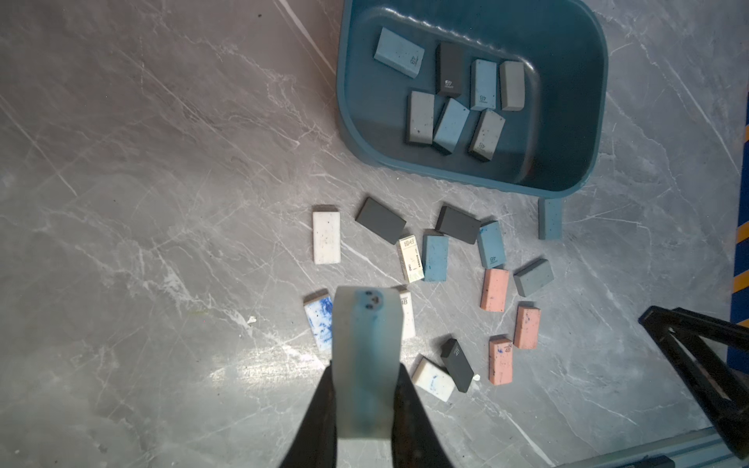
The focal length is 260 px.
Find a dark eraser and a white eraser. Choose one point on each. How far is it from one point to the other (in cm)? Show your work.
Dark eraser: pixel (375, 217), depth ≈ 24.7 cm
White eraser: pixel (326, 220), depth ≈ 23.5 cm
Offset across the image ≈ 4.5 cm
Depth offset = 24.7 - 23.5 = 1.2 cm
Total distance = sqrt(offset across the image^2 + depth offset^2) = sqrt(4.5^2 + 1.2^2) = 4.7 cm
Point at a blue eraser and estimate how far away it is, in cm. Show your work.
Pixel: (399, 52)
Edge pixels: (378, 42), (421, 64)
Size in the image = sqrt((421 - 378)^2 + (64 - 42)^2) = 48 px
True size ≈ 4.3 cm
Distance = focal length * true size / size in the image = 260 * 4.3 / 48 = 23.3 cm
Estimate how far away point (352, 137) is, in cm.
18.3
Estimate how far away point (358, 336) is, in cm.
8.2
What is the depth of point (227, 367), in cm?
22.9
